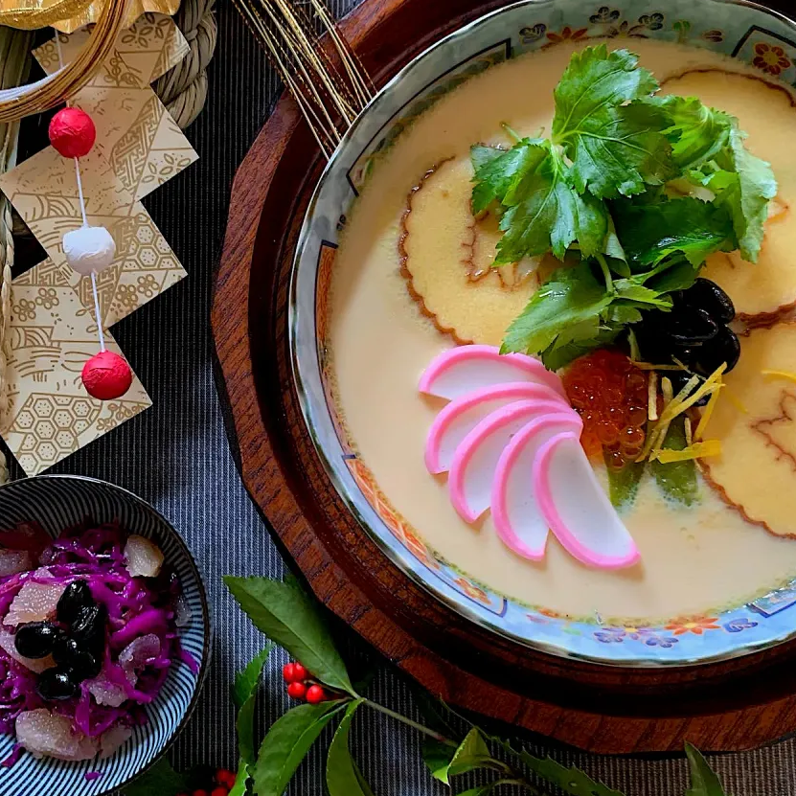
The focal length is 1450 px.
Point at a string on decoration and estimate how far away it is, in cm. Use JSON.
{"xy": [88, 247], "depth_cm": 44.1}
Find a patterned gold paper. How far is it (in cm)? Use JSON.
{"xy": [108, 205], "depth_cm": 45.8}
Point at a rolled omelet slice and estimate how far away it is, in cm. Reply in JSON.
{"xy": [794, 200], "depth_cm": 43.1}
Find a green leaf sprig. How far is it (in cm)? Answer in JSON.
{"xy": [618, 203], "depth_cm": 42.0}
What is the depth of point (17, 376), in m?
0.460
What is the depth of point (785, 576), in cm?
42.7
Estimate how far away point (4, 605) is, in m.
0.444
